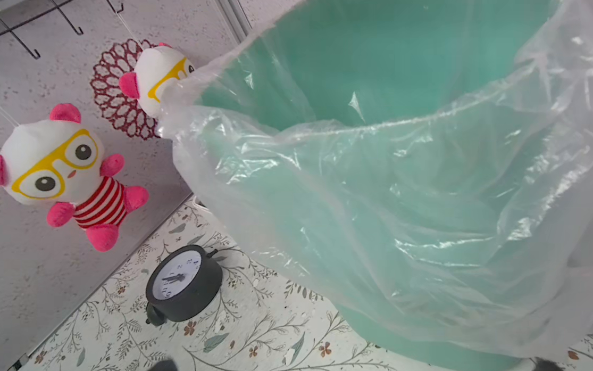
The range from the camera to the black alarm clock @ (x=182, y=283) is 0.497 m.
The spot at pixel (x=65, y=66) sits 0.642 m from the camera.
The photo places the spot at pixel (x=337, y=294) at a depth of 0.203 m.
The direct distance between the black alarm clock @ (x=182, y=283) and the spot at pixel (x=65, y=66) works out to 0.398 m.
